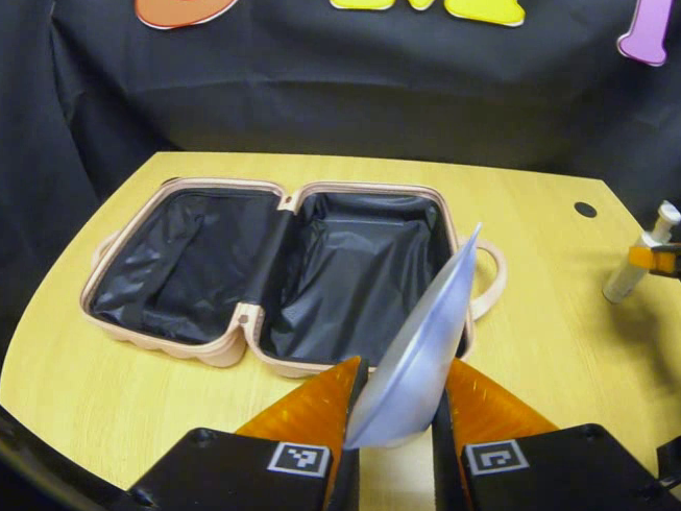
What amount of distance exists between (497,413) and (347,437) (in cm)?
4.6

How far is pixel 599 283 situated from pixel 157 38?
95.8 cm

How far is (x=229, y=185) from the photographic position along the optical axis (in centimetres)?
48.6

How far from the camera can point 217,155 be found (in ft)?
2.187

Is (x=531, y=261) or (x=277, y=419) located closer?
(x=277, y=419)

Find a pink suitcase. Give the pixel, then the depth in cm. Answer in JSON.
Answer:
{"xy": [226, 348], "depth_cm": 31.3}

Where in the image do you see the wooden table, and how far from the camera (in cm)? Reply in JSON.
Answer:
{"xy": [569, 339], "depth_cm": 34.8}

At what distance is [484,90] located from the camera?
0.469 m

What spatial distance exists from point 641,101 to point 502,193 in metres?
0.413

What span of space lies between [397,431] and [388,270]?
0.345 meters

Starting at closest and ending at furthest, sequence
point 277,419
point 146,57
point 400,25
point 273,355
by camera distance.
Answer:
point 277,419
point 273,355
point 400,25
point 146,57

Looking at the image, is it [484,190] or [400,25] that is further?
[484,190]

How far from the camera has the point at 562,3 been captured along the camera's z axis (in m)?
0.297

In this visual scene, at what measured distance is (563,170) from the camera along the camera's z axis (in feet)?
1.879

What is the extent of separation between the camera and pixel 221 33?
17.55 inches

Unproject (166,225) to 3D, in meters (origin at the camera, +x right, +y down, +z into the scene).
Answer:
(-0.264, -0.041, 0.448)

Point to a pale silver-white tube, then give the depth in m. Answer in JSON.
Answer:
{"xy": [419, 350], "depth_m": 0.097}

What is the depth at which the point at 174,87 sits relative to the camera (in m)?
0.528

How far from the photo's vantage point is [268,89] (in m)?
0.525

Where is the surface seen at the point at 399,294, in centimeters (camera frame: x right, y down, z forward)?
(7.2, 5.6, 40.3)
